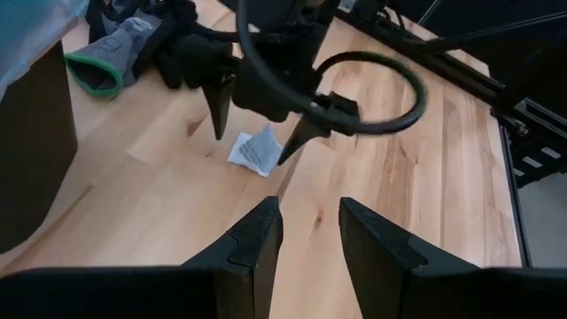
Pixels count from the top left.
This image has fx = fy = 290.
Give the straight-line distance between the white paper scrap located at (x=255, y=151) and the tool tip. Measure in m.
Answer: 0.254 m
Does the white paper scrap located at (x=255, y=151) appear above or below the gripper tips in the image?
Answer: above
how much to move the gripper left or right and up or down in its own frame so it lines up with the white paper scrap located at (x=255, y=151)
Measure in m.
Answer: 0.048 m to the left and 0.054 m down
